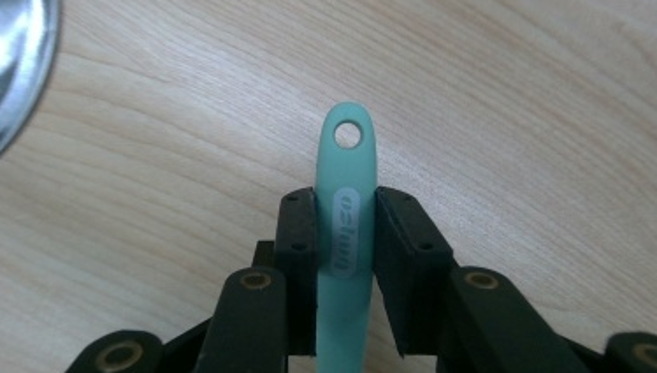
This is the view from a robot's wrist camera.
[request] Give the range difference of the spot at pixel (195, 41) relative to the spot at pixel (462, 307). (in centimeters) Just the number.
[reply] 7.5
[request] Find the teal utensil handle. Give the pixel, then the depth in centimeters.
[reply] (345, 240), 10.3 centimetres
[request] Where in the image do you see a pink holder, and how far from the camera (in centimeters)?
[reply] Not in frame
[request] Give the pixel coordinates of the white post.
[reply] Not in this picture
